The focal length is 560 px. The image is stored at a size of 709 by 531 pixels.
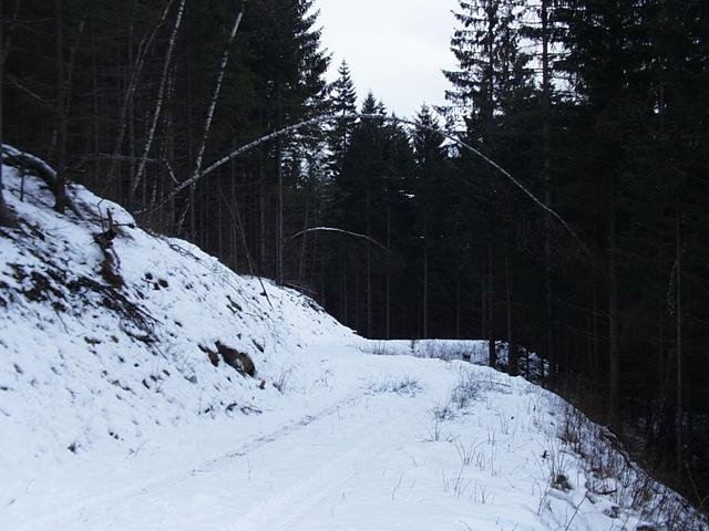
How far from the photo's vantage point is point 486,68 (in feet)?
85.7

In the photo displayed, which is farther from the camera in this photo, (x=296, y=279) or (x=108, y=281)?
(x=296, y=279)

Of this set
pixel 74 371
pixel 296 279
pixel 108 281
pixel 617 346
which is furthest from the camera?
pixel 296 279

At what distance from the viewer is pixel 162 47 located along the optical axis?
70.1 ft

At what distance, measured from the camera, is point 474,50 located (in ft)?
87.4

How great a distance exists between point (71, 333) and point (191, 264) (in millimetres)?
5818

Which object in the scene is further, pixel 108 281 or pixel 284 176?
pixel 284 176

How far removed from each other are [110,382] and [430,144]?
39.7 metres

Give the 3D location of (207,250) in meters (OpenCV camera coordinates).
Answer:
(-7.69, -0.78, 29.19)

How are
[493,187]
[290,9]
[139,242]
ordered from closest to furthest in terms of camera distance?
[139,242], [493,187], [290,9]

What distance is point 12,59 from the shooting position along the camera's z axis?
1334cm

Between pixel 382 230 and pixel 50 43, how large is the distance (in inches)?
1461

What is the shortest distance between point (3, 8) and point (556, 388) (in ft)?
53.2

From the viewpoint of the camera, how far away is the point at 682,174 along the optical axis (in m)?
11.2

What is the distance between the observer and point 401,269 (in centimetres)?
4650

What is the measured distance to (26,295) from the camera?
7.81 m

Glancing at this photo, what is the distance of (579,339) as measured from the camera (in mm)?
26531

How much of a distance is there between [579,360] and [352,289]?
27519 millimetres

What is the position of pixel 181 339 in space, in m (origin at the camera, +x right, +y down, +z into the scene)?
(-3.13, 1.33, 10.06)

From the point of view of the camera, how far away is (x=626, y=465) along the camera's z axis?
8148 mm

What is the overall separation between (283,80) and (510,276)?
16.0 meters

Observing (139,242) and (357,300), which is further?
(357,300)

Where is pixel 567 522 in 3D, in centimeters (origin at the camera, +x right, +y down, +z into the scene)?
(204, 247, 534)
